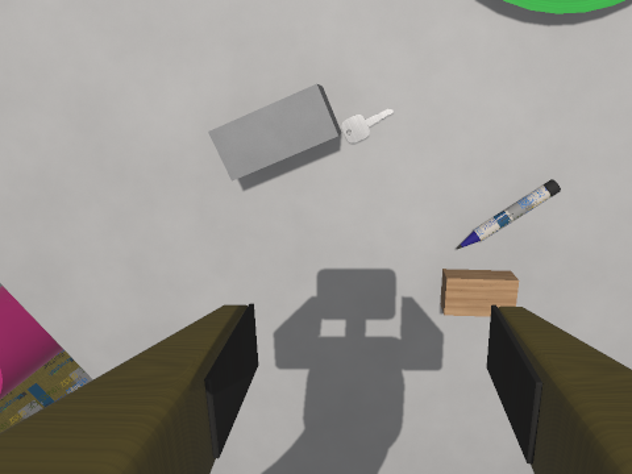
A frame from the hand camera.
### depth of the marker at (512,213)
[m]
That's 0.348 metres.

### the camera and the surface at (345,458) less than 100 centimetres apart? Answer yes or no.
Yes.

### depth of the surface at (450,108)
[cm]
About 34.3 centimetres.

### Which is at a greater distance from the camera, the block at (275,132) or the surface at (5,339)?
The surface at (5,339), by depth.

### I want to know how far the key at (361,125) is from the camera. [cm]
Depth: 35.1 centimetres.

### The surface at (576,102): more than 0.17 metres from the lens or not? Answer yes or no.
Yes.

